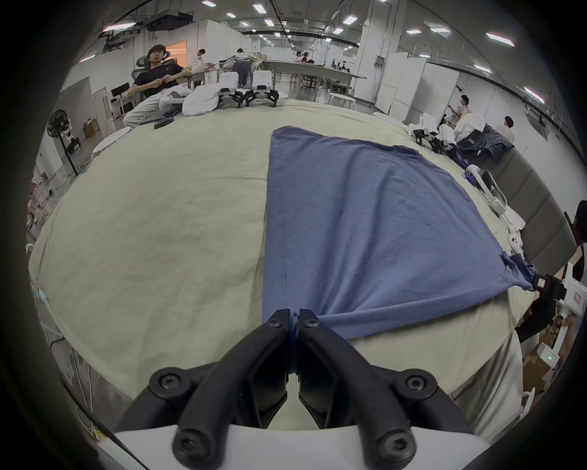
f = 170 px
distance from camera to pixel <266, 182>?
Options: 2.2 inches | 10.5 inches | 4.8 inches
10.5 inches
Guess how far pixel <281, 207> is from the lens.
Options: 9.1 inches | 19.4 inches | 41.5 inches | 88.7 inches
9.1 inches
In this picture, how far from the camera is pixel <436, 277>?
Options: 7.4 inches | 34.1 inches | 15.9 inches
7.4 inches
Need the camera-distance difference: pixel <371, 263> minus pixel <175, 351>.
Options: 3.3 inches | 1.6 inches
3.3 inches
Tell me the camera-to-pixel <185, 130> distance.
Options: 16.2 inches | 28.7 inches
16.2 inches
